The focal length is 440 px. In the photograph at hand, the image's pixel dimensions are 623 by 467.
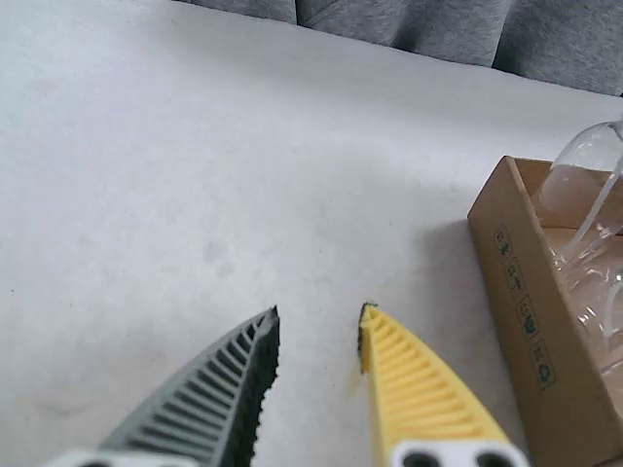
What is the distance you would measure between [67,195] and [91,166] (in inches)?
0.82

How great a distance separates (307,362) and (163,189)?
0.12 metres

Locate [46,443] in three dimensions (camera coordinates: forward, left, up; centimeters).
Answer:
(15.8, 9.3, -7.6)

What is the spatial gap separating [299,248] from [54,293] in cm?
11.2

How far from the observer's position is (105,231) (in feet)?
0.69

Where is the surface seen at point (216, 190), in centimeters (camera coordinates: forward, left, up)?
(23.6, 4.8, 2.3)

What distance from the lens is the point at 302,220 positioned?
9.31 inches

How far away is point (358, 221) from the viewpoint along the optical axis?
24.4cm

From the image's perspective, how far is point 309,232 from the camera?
0.23m

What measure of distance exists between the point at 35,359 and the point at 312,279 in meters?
0.12

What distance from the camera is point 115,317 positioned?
0.19 m

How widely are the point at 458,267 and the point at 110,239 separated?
0.18 m

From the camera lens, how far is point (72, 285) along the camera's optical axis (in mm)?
192

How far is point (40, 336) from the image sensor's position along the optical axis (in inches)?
6.99

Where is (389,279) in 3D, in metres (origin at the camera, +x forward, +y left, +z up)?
(0.225, -0.043, -0.024)

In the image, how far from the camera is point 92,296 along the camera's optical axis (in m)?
0.19

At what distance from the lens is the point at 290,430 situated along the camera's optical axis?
0.18m

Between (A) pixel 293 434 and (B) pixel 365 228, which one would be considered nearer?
(A) pixel 293 434
